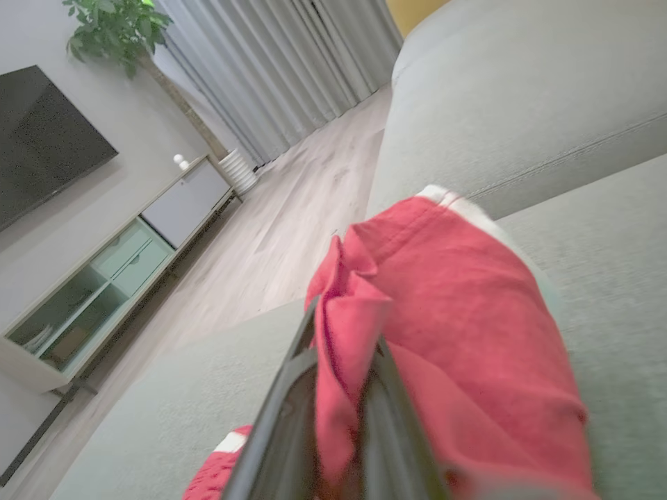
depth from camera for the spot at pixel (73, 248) 208.8 centimeters
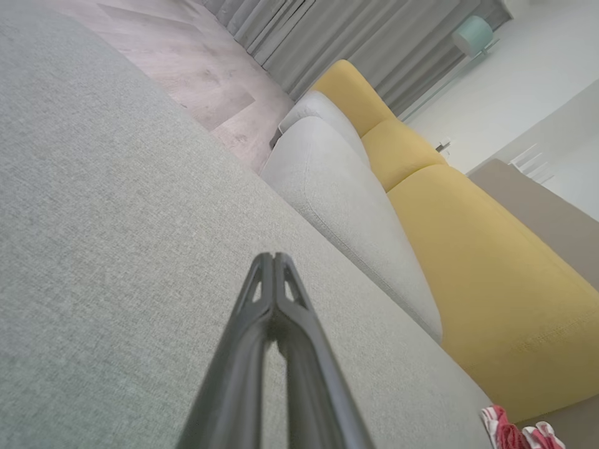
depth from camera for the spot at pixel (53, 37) 25.5 centimeters
